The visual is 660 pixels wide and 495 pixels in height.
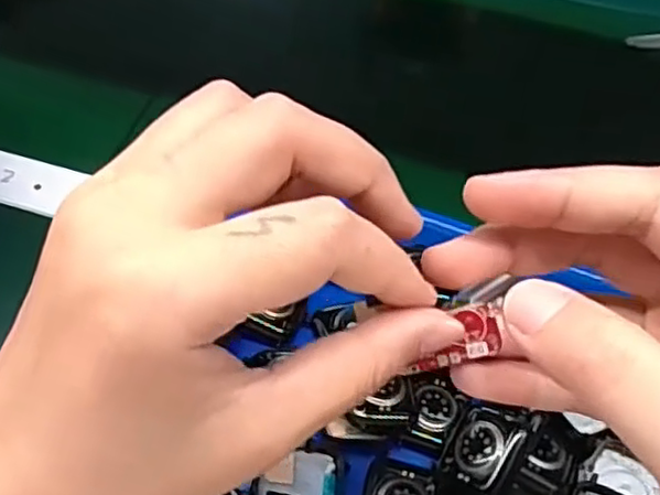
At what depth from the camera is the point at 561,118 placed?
3.576 ft

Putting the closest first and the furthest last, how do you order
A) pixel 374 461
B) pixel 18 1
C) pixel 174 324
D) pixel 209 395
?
pixel 174 324 → pixel 209 395 → pixel 374 461 → pixel 18 1

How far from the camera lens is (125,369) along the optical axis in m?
0.134

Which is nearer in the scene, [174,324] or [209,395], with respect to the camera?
[174,324]

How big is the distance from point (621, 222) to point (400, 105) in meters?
1.053

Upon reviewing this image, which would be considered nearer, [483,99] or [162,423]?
[162,423]

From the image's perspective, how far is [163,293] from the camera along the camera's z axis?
4.97 inches

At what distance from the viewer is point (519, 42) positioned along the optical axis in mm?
1057

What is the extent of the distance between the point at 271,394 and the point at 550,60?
3.290ft

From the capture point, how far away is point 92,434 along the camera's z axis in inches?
5.64

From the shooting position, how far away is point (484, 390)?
7.29 inches

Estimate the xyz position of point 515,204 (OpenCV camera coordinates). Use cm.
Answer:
(4.3, -1.0, 17.0)

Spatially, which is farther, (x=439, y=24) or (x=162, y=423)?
(x=439, y=24)

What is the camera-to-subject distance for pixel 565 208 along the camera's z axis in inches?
6.63

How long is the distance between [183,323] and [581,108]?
1.053 meters

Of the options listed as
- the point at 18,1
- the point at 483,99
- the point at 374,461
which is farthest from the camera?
the point at 18,1

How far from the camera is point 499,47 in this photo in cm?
107.5

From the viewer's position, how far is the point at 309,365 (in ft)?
0.532

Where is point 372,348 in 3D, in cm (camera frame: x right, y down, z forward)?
(1.0, 2.4, 16.5)

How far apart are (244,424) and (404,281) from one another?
0.159 ft

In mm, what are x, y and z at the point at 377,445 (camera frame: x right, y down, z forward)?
(23, 96, 342)

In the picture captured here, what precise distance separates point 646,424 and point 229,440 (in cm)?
8.5

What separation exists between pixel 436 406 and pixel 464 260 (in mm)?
191
